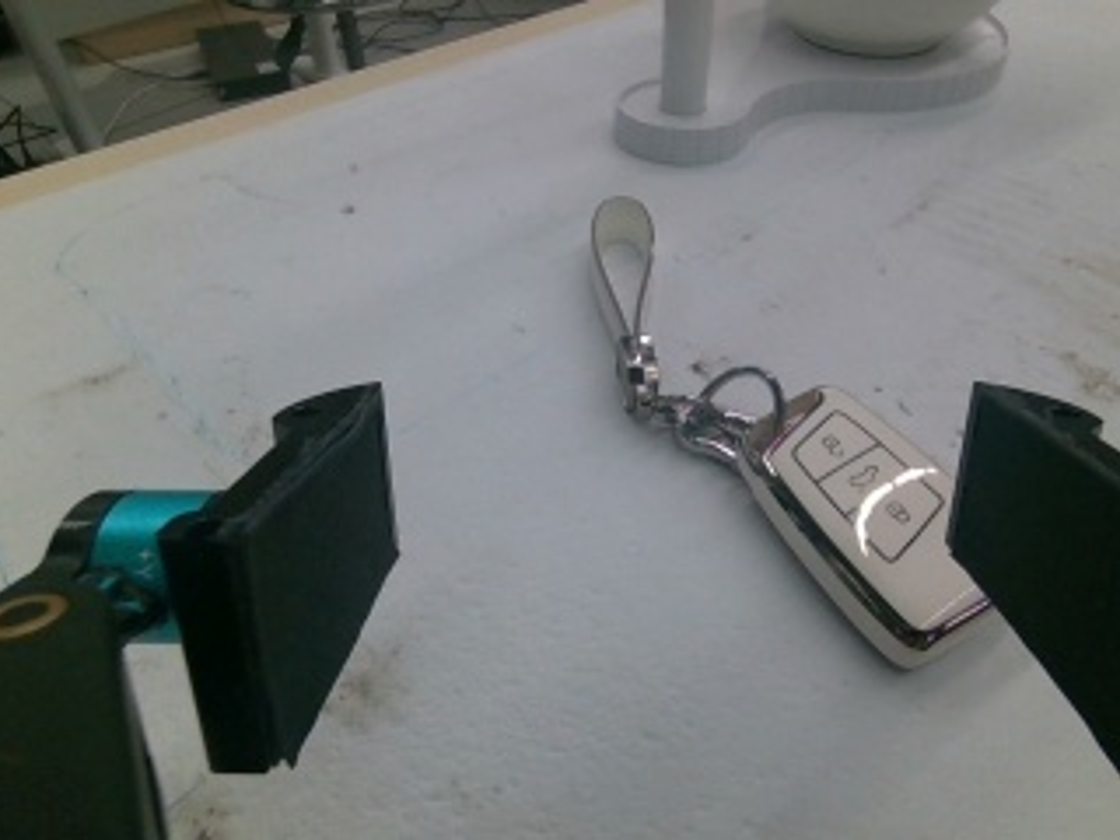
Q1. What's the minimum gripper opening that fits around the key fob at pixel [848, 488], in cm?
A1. 3.8 cm

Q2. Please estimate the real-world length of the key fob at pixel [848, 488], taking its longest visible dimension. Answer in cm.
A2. I'd put the key fob at pixel [848, 488] at 6.3 cm.

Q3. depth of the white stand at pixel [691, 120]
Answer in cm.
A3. About 31.5 cm.

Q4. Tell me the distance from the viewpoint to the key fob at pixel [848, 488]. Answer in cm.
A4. 16.8 cm.

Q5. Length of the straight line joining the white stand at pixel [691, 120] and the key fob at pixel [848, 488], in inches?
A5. 8.0 in

